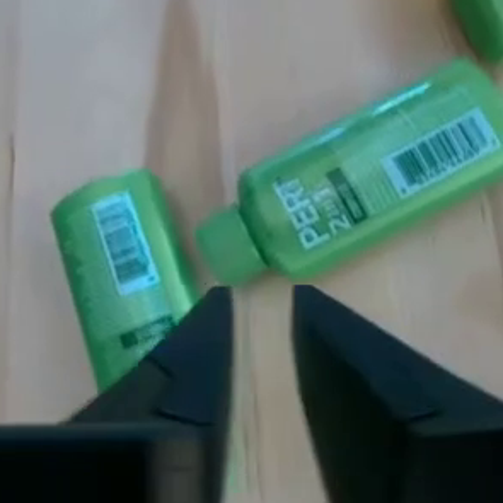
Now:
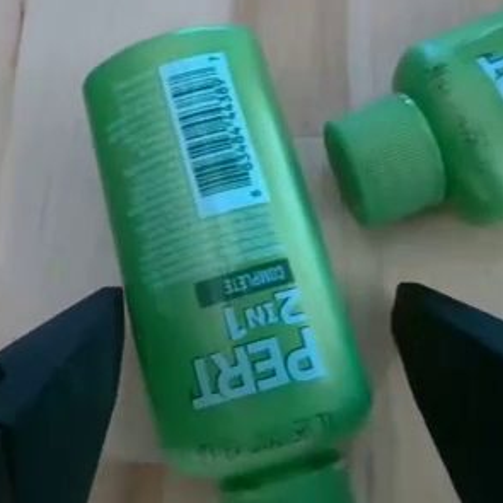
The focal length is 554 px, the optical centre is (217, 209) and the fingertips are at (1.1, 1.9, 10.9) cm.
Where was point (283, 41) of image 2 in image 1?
[180, 162]
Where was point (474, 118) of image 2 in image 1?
[270, 222]
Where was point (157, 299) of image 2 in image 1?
[100, 346]
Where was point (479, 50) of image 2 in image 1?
[275, 175]
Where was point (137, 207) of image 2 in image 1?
[85, 292]
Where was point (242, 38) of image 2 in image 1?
[143, 176]
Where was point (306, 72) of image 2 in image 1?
[194, 182]
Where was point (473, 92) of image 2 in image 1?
[270, 205]
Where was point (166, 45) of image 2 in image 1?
[95, 189]
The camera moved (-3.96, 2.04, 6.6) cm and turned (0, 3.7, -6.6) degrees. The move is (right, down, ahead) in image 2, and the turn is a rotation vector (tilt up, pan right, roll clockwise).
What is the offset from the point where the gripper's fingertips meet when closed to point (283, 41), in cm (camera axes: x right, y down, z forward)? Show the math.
In image 1: (180, 162)
Lens distortion: small
Corrected for the turn = (180, 162) rotated by (0, -3.7, 6.6) degrees = (150, 156)
Shift in x = 150 - 283 = -133 px
Pixels from centre = 150 - 217 = -67 px
Depth = (focal length * move right - pixels from centre * move ahead) / shift = (554 * (-3.96) - (-67) * 6.6) / (-133) = (-2193.84 - (-442.2)) / (-133) = -1751.64 / (-133) = 13.2 cm
Right of the camera = (x - centre x) * depth / focal length = (283 - 217) * 13.2 / 554 = 1.6 cm
Down from the camera = (y - centre y) * depth / focal length = (41 - 209) * 13.2 / 554 = -4.0 cm
Offset = (right, down, depth) - fingertips = (1.6, -4.0, 13.2) - (1.1, 1.9, 10.9) = (0.5, -5.9, 2.3) cm
If I closed now, would that point be between the fingertips? no
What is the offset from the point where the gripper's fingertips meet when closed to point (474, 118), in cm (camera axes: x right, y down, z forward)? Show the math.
In image 1: (270, 222)
Lens distortion: small
Corrected for the turn = (270, 222) rotated by (0, -3.7, 6.6) degrees = (232, 226)
Shift in x = 232 - 474 = -242 px
Pixels from centre = 232 - 217 = 15 px
Depth = (focal length * move right - pixels from centre * move ahead) / shift = (554 * (-3.96) - 15 * 6.6) / (-242) = (-2193.84 - 99) / (-242) = -2292.84 / (-242) = 9.5 cm
Right of the camera = (x - centre x) * depth / focal length = (474 - 217) * 9.5 / 554 = 4.4 cm
Down from the camera = (y - centre y) * depth / focal length = (118 - 209) * 9.5 / 554 = -1.6 cm
Offset = (right, down, depth) - fingertips = (4.4, -1.6, 9.5) - (1.1, 1.9, 10.9) = (3.3, -3.5, -1.4) cm
If I closed now, would that point be between the fingertips? no
